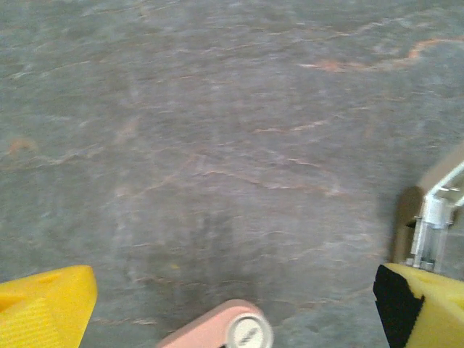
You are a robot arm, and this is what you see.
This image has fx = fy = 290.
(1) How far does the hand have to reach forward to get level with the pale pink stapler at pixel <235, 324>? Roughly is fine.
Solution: 4 centimeters
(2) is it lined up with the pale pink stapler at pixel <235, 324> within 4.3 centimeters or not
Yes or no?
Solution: no
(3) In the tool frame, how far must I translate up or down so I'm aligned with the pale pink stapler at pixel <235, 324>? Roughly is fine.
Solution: 7 centimeters down
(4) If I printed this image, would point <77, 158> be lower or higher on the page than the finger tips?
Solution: higher
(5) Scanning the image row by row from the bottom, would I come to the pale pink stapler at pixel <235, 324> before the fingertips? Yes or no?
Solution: yes
